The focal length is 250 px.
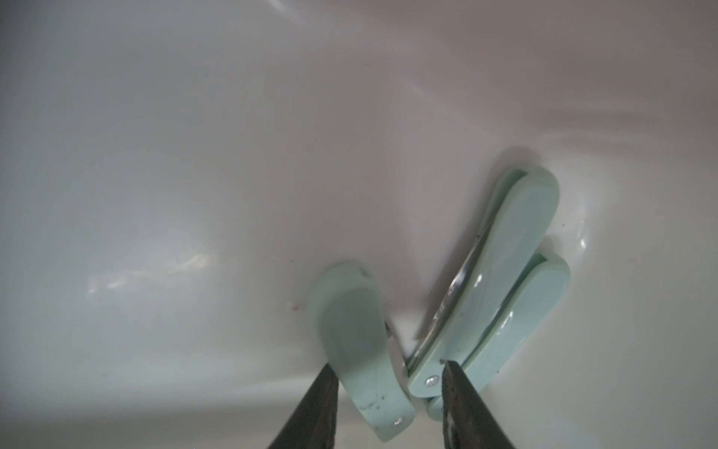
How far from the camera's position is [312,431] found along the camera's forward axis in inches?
2.47

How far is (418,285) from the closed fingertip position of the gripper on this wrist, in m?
0.04

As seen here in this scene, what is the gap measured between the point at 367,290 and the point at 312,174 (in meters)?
0.04

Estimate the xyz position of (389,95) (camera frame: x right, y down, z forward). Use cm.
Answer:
(0.5, -2.9, 5.8)

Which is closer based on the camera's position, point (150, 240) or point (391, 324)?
point (150, 240)

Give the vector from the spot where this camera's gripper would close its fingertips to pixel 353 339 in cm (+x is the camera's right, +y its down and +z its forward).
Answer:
(-1.0, -1.6, -0.7)

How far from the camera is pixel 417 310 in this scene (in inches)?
4.06

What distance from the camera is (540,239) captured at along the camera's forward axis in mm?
92

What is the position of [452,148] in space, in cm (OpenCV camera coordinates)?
(2.4, -2.1, 7.1)

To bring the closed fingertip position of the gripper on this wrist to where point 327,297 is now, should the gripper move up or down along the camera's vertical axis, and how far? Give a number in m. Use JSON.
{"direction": "up", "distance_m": 0.031}

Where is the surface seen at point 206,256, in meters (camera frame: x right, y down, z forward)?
(-0.041, 0.006, 0.064)

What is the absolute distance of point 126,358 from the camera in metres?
0.07

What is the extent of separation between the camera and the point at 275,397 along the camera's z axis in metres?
0.10

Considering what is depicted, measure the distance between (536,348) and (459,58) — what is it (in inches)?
5.36

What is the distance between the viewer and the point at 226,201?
0.194 ft

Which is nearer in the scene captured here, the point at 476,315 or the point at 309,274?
the point at 309,274

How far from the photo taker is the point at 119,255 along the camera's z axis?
0.188 feet

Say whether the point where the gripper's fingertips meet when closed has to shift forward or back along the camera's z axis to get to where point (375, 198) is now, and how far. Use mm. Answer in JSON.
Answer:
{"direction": "back", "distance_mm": 22}

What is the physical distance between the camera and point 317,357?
0.10 metres

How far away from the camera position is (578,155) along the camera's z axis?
0.08m

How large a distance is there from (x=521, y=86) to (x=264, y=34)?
62mm

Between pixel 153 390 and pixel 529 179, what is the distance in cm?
13.4

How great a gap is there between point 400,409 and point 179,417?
0.285 ft

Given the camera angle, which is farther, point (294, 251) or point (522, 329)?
point (522, 329)

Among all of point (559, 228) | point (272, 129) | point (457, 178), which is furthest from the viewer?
point (559, 228)

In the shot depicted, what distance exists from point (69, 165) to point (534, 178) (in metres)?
0.11

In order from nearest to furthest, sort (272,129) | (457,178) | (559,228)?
(272,129) < (457,178) < (559,228)
